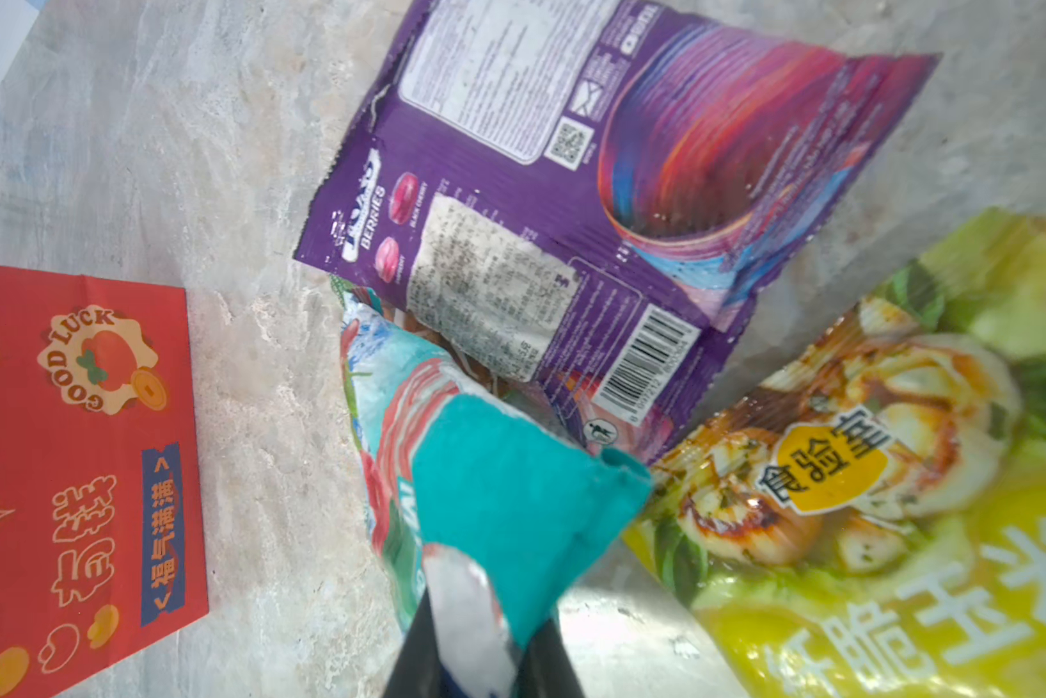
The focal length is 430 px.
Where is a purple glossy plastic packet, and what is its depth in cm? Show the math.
Position in the image: (568, 177)
Edge pixels: (404, 20), (784, 266)
Size in pixels = √((784 − 404)² + (266 − 20)²) = 453 px
Real size ≈ 15.0 cm
Depth = focal length × real size ÷ size in pixels = 430 × 15.0 ÷ 453 = 14.2 cm
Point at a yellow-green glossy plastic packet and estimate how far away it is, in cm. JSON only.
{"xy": [901, 510], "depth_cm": 10.6}
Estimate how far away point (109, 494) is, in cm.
23.8
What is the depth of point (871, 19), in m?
0.126
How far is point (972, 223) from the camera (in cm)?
10.7
